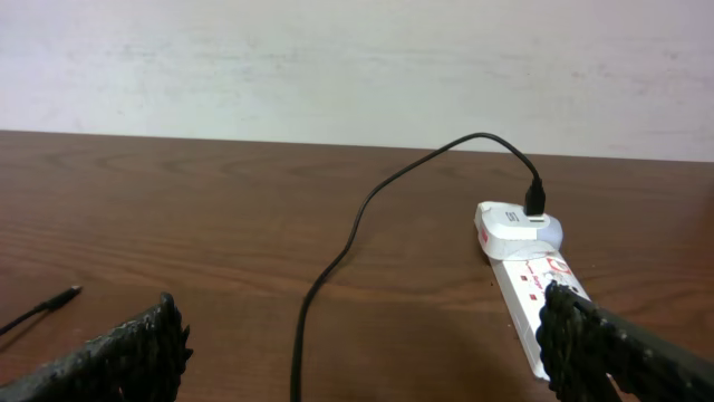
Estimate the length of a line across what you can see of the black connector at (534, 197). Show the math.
Real span: about 3.4 cm
Edges: (534, 178), (534, 214)
Span in the image = 214 - 178 = 36 px
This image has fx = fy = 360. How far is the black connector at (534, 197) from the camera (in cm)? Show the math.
Distance from the camera = focal length * real span / span in the image = 360 * 3.4 / 36 = 34.0 cm
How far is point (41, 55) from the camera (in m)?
0.586
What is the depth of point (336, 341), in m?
0.287
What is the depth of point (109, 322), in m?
0.300
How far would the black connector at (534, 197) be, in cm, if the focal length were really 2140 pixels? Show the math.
Distance from the camera = focal length * real span / span in the image = 2140 * 3.4 / 36 = 202.1 cm
